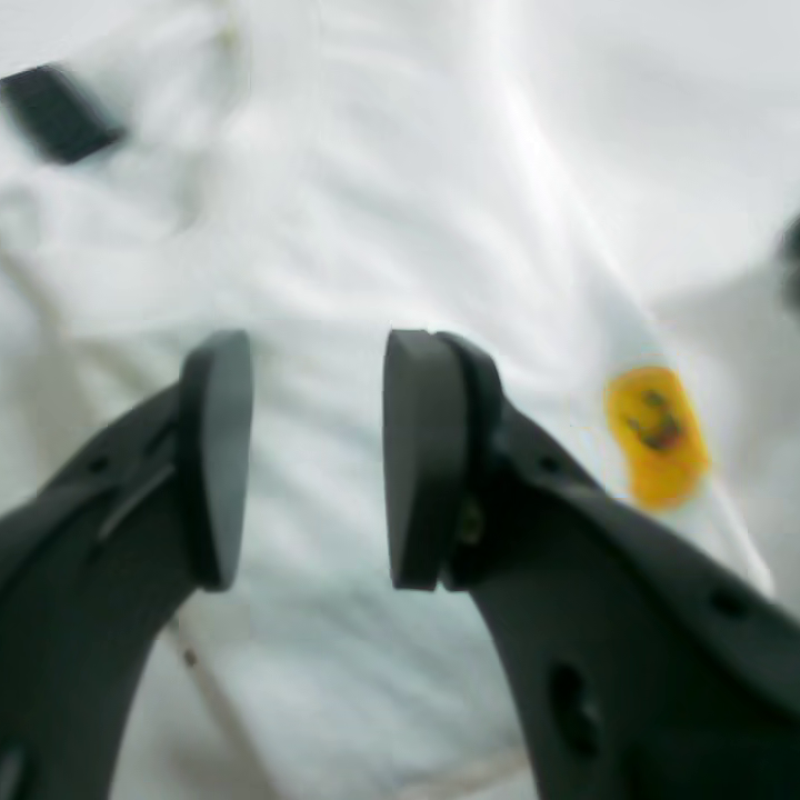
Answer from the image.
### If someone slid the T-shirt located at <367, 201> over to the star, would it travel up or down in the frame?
down

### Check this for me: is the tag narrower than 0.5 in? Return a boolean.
false

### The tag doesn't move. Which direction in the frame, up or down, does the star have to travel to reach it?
up

